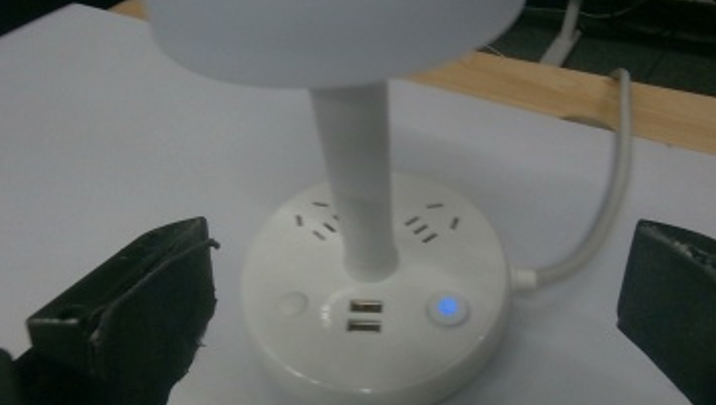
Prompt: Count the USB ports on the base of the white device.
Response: There are two USB ports on the base.

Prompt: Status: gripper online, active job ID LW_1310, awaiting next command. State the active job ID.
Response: LW_1310

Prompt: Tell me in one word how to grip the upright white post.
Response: Gently

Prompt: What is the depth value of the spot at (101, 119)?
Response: ~0.340 metres.

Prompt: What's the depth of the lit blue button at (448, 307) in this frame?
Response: ~0.168 metres.

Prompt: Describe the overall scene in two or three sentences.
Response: A white lamp-like device with a round base, power sockets and USB ports stands on a pale surface. A light-coloured cable runs from its right side towards a wooden edge at the back. Dark gripper fingers are visible on the left and right.

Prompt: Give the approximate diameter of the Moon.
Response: About 3,474 kilometres

